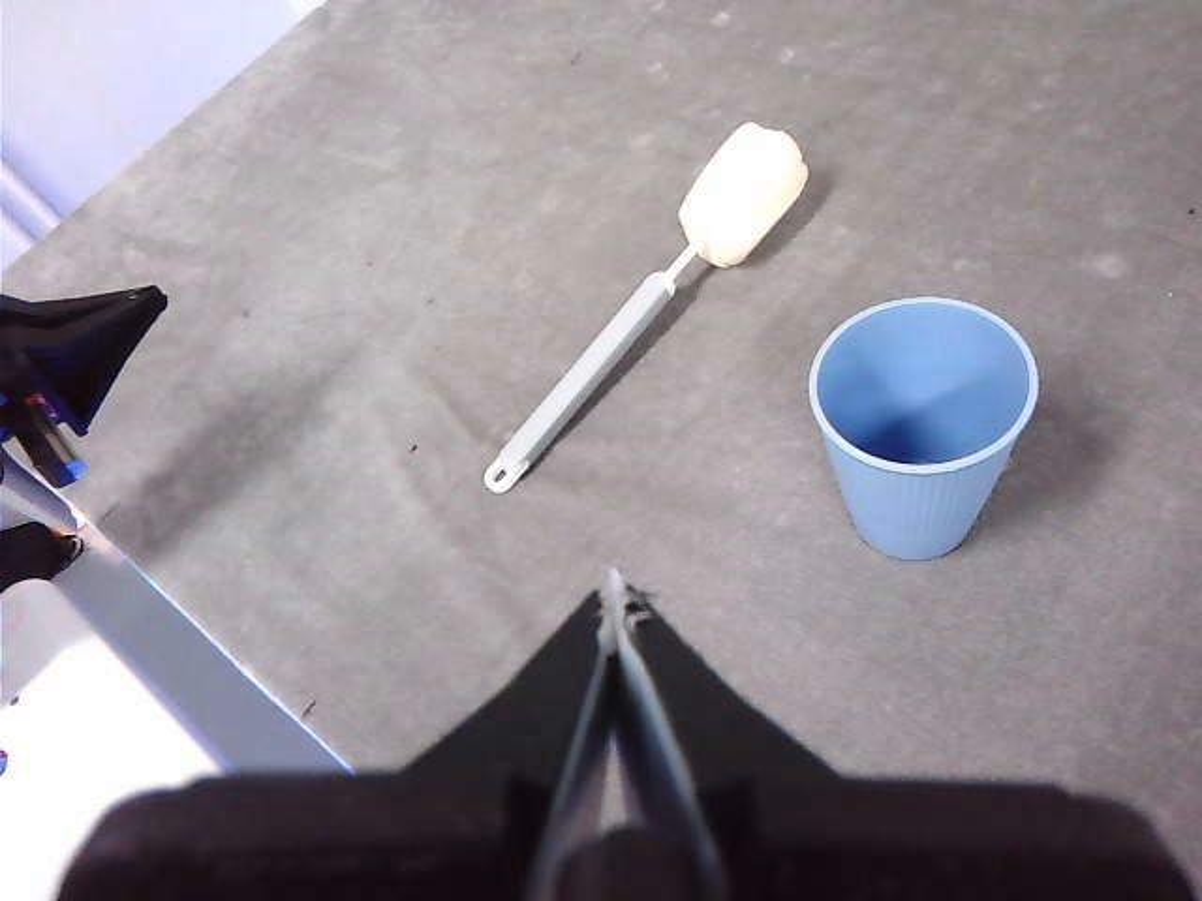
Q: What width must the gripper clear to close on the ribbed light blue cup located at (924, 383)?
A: 81mm
